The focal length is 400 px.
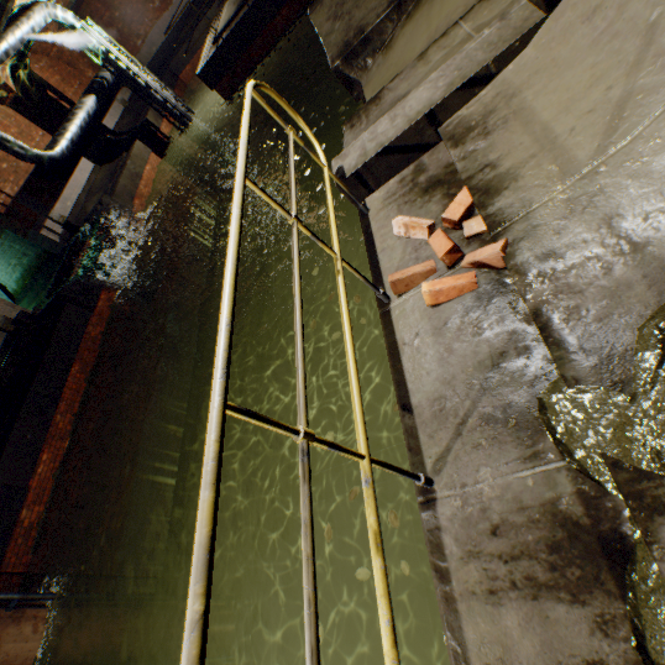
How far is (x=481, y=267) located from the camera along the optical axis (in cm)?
237

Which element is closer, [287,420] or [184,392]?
[287,420]

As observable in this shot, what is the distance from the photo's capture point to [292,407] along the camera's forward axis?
36.4 ft

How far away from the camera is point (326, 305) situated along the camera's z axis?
462 inches

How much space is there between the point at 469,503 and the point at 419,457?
0.33 metres

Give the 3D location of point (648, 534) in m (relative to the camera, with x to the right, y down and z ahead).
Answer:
(1.05, 0.67, 1.35)

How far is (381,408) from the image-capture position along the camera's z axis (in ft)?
29.6

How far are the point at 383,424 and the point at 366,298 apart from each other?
3674 millimetres

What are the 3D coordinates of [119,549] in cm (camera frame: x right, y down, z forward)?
(-517, 524, 943)

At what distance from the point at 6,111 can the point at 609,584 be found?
21386mm

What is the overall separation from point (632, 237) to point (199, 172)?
20.7 m

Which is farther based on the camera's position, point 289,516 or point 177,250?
point 177,250

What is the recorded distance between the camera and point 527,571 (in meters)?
1.61

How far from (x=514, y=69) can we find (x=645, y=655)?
10.2 ft

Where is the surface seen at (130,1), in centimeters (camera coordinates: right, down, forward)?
(-1090, -1780, 2090)

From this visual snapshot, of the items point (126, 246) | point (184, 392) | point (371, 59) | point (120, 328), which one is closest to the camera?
point (371, 59)

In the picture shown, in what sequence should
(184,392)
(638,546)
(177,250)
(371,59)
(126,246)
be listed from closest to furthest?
(638,546)
(371,59)
(184,392)
(126,246)
(177,250)

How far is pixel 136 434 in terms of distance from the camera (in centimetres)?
1101

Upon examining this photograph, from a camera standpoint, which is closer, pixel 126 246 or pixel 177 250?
pixel 126 246

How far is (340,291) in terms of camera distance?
7.30 feet

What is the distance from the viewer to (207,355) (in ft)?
45.7

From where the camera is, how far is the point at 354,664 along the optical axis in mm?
7106

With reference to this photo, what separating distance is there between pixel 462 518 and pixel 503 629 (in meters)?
0.42
